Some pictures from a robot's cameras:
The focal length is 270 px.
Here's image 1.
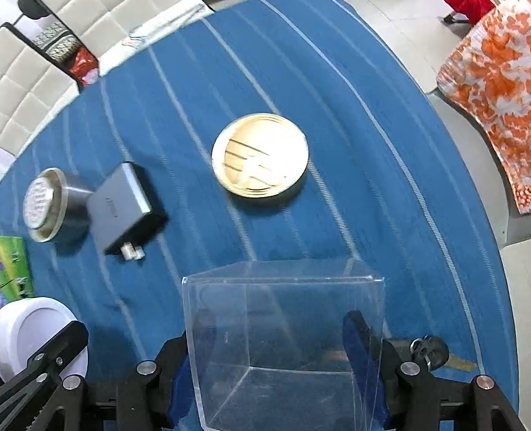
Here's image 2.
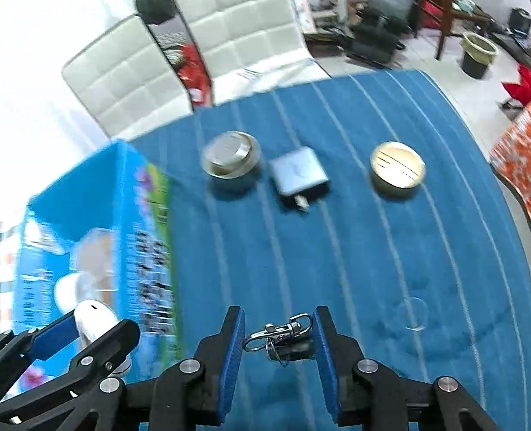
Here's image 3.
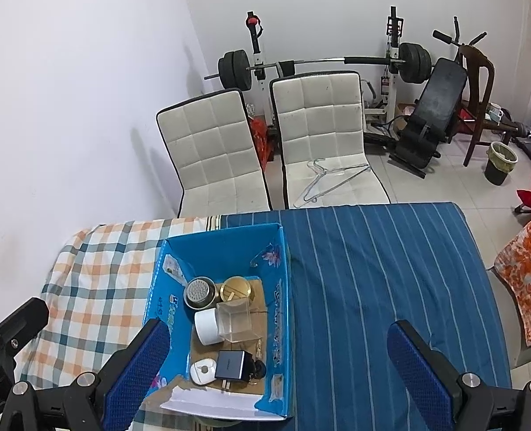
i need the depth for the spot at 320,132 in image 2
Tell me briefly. Roughly 361 millimetres.
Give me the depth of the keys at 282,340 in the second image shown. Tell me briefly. Close to 133 millimetres.
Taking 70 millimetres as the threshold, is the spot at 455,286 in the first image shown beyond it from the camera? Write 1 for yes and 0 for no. 1
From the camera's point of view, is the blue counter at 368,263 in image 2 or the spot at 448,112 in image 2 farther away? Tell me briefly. I think the spot at 448,112 in image 2.
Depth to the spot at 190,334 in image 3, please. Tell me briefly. About 497 millimetres from the camera.
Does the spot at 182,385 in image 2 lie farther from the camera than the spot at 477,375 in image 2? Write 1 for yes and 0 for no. 0
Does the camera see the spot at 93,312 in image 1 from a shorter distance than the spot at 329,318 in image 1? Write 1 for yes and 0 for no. 0
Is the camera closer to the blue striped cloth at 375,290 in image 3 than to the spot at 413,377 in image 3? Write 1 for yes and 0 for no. 0
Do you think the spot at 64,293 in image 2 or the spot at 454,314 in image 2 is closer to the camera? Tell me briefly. The spot at 454,314 in image 2, it seems.
